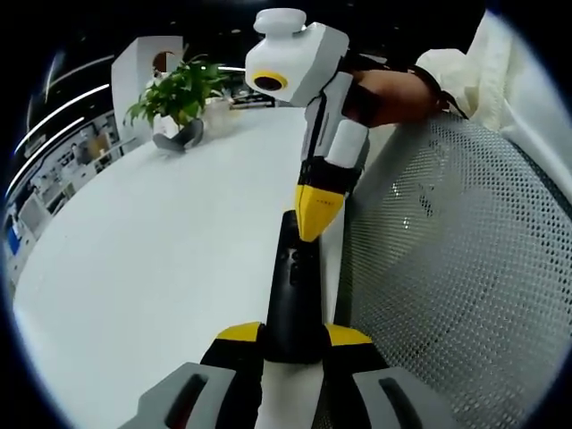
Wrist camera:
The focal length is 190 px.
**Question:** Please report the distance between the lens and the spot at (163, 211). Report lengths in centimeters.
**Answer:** Close to 23.9cm.

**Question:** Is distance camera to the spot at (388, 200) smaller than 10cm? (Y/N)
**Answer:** N.

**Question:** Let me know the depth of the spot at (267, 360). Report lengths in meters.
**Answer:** Somewhere near 0.103m.

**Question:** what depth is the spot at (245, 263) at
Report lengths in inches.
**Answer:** The camera is 6.8in from the spot at (245, 263).

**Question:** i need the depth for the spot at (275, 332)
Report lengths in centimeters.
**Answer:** That's 10.5cm.

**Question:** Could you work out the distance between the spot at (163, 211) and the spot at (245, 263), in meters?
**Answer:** 0.181m

